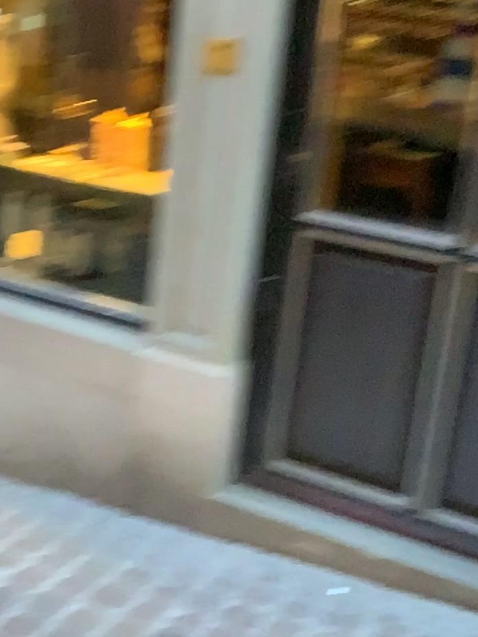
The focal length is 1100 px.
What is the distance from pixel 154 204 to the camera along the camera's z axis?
296 centimetres

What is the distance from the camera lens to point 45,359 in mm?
3095

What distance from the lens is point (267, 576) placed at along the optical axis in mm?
2716

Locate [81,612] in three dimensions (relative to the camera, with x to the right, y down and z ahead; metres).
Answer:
(-0.36, 0.66, 2.48)

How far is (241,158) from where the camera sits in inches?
107

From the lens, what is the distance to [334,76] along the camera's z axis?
2.65 m

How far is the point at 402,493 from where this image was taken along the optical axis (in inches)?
109

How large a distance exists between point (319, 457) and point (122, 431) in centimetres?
55

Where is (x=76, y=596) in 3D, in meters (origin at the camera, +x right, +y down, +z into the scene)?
(-0.38, 0.65, 2.55)

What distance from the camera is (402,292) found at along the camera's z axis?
8.81 feet

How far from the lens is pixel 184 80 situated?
274cm

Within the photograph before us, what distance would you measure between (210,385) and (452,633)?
853mm

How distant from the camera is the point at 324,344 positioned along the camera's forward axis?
281cm

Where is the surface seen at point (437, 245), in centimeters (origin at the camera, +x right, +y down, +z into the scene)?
(47, -17, 261)
